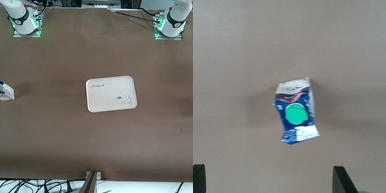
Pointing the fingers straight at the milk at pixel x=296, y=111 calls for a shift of 0.030 m right and 0.008 m up.
